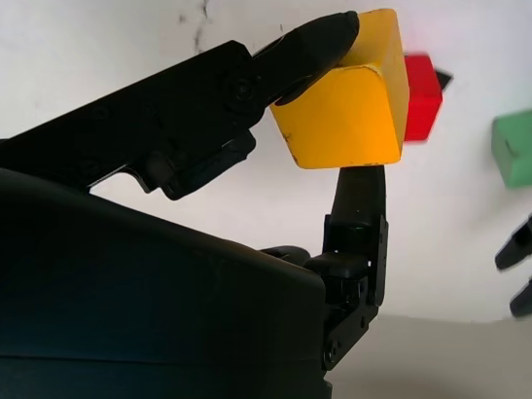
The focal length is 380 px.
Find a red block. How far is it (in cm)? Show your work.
Pixel: (425, 91)
Edges: (423, 54), (423, 140)
Apparent size = 140 - 54 = 86 px
Real size ≈ 6.0 cm
Distance from the camera = focal length · real size / apparent size = 380 · 6.0 / 86 = 26.5 cm
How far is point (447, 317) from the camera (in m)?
0.873
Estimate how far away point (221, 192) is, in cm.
41.9
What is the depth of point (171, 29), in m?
0.253
